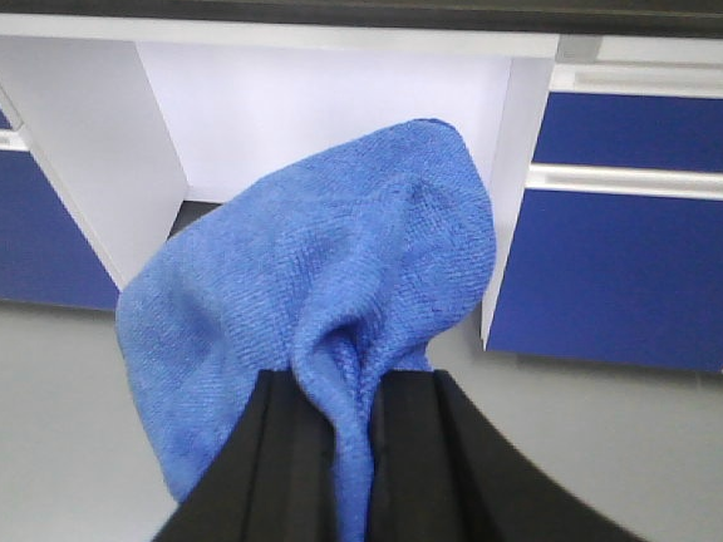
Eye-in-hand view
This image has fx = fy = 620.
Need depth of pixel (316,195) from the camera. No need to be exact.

It's 14 cm away.

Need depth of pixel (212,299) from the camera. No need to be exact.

It's 14 cm away.

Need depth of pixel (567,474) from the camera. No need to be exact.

It's 108 cm away.

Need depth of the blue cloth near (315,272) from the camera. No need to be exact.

It's 13 cm away.

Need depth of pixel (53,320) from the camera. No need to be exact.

It's 129 cm away.

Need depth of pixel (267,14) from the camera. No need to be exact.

It's 59 cm away.

